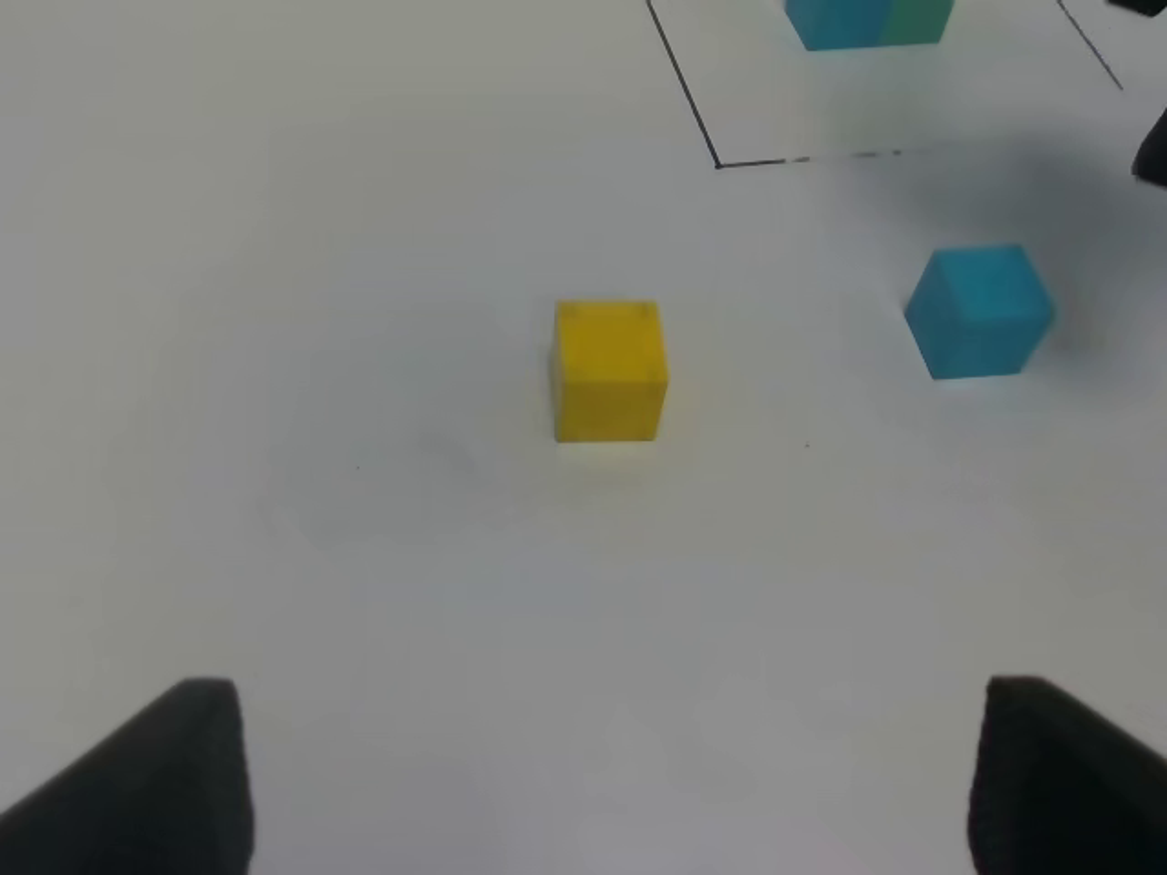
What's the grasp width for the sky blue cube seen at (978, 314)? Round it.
~6 centimetres
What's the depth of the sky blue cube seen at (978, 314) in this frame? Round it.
~45 centimetres
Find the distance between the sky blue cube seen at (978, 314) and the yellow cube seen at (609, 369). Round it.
~15 centimetres
